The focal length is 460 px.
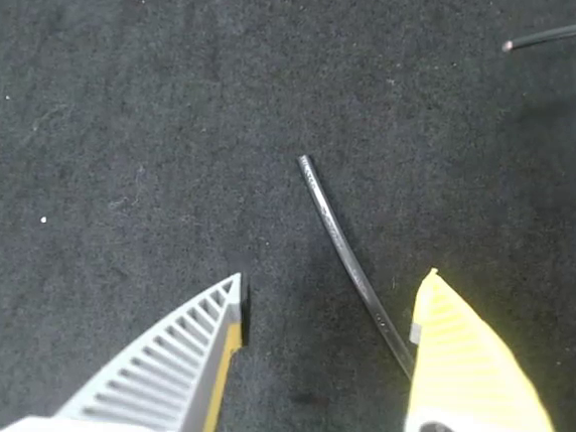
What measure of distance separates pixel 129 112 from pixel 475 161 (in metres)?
0.127

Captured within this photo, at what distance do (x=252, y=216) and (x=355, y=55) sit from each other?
0.071 m

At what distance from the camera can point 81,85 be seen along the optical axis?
6.71 inches

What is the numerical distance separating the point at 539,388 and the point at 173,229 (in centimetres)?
13.5

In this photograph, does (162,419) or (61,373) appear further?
(61,373)

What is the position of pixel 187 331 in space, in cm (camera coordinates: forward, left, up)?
(10.4, 2.3, -2.6)

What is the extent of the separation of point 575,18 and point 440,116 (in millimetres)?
64

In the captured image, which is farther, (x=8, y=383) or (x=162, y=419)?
(x=8, y=383)

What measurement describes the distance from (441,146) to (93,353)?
143 millimetres

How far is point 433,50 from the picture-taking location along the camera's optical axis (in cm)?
17.2

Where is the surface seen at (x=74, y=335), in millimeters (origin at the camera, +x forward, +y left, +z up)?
(157, 74, -42)

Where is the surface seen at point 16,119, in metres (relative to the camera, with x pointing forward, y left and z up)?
(0.169, 0.102, 0.036)

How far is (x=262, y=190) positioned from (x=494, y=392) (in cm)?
9.8

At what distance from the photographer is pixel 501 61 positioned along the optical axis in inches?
6.76

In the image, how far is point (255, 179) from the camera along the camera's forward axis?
165mm

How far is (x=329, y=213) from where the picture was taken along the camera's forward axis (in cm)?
16.3

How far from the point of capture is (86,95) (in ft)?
0.557

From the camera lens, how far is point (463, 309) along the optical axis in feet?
0.386

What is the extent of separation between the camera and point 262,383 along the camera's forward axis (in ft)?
0.509

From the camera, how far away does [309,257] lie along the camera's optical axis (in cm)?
16.1
